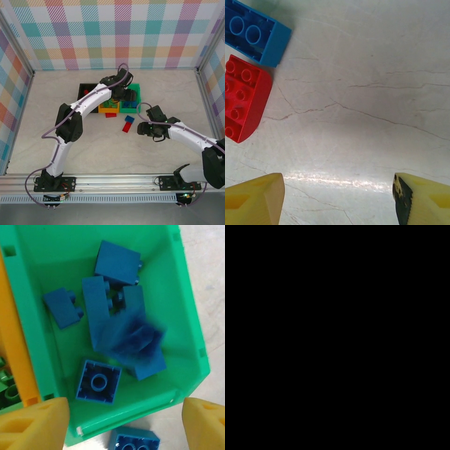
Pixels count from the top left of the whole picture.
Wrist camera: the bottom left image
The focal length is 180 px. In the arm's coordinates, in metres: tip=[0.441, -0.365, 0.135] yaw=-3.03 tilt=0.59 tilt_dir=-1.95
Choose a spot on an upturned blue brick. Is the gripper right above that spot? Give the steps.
Upturned blue brick: pixel (99, 382)
Where the gripper would land: (102, 384)
Gap right in the picture ≈ -0.003 m
Gap up in the picture ≈ 0.001 m
Picture right, in the arm's axes = (cos(yaw), sin(yaw)) = (cos(-3.03), sin(-3.03)) = (-0.994, -0.111)
Picture up, in the arm's axes = (-sin(yaw), cos(yaw)) = (0.111, -0.994)
Move = gap right × picture right + gap up × picture up = -0.003 × (-0.994, -0.111) + 0.001 × (0.111, -0.994) = (0.003, -0.001) m
Target = tip + move = (0.441, -0.365) + (0.003, -0.001) = (0.444, -0.366) m
Length of the move = √(0.003² + (-0.001)²) = 0.003 m
Lined up (within 0.02 m)? 0.003 < 0.02, so yes
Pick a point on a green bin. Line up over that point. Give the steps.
Green bin: pixel (33, 319)
Where the gripper would land: (102, 384)
Gap right in the picture ≈ -0.048 m
Gap up in the picture ≈ 0.049 m
Picture right, in the arm's axes = (cos(yaw), sin(yaw)) = (cos(-3.03), sin(-3.03)) = (-0.994, -0.111)
Picture up, in the arm's axes = (-sin(yaw), cos(yaw)) = (0.111, -0.994)
Move = gap right × picture right + gap up × picture up = -0.048 × (-0.994, -0.111) + 0.049 × (0.111, -0.994) = (0.053, -0.043) m
Target = tip + move = (0.441, -0.365) + (0.053, -0.043) = (0.494, -0.408) m
Length of the move = √(0.053² + (-0.043)²) = 0.068 m
Already lined up (within 0.02 m)? 0.068 ≥ 0.02, so no
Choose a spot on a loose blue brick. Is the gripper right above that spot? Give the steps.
Loose blue brick: pixel (134, 442)
Where the gripper would land: (102, 384)
Gap right in the picture ≈ 0.037 m
Gap up in the picture ≈ -0.067 m
Picture right, in the arm's axes = (cos(yaw), sin(yaw)) = (cos(-3.03), sin(-3.03)) = (-0.994, -0.111)
Picture up, in the arm's axes = (-sin(yaw), cos(yaw)) = (0.111, -0.994)
Move = gap right × picture right + gap up × picture up = 0.037 × (-0.994, -0.111) + (-0.067) × (0.111, -0.994) = (-0.044, 0.062) m
Target = tip + move = (0.441, -0.365) + (-0.044, 0.062) = (0.397, -0.303) m
Length of the move = √((-0.044)² + 0.062²) = 0.076 m
Lined up (within 0.02 m)? 0.076 ≥ 0.02, so no
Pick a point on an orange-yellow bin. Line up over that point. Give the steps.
Orange-yellow bin: pixel (0, 319)
Where the gripper would land: (102, 384)
Gap right in the picture ≈ -0.065 m
Gap up in the picture ≈ 0.048 m
Picture right, in the arm's axes = (cos(yaw), sin(yaw)) = (cos(-3.03), sin(-3.03)) = (-0.994, -0.111)
Picture up, in the arm's axes = (-sin(yaw), cos(yaw)) = (0.111, -0.994)
Move = gap right × picture right + gap up × picture up = -0.065 × (-0.994, -0.111) + 0.048 × (0.111, -0.994) = (0.070, -0.040) m
Target = tip + move = (0.441, -0.365) + (0.070, -0.040) = (0.511, -0.405) m
Length of the move = √(0.070² + (-0.040)²) = 0.081 m
Already lined up (within 0.02 m)? 0.081 ≥ 0.02, so no
